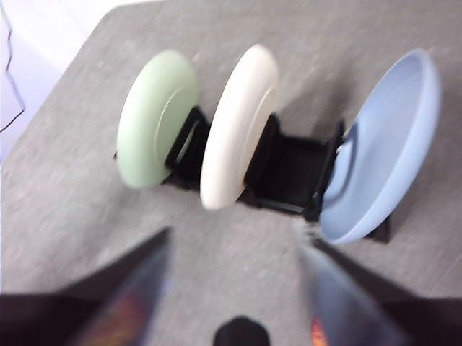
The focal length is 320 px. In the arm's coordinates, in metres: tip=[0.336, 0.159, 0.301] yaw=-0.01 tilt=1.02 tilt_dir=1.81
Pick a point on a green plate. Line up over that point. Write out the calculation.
Green plate: at (162, 96)
Spot straight below the gripper: (330, 335)
Error right in the image ≈ -0.147 m
Error up in the image ≈ 0.257 m
Image right, in the arm's axes = (cos(yaw), sin(yaw)) = (cos(-0.01), sin(-0.01)) = (1.000, -0.010)
Image up, in the arm's axes = (-sin(yaw), cos(yaw)) = (0.010, 1.000)
Move = error right × image right + error up × image up = -0.147 × (1.000, -0.010) + 0.257 × (0.010, 1.000) = (-0.144, 0.258) m
New position = tip + move = (0.336, 0.159) + (-0.144, 0.258) = (0.192, 0.417) m
Distance to move = √((-0.144)² + 0.258²) = 0.295 m
Lined up to begin with (within 0.02 m)? 0.295 ≥ 0.02, so no
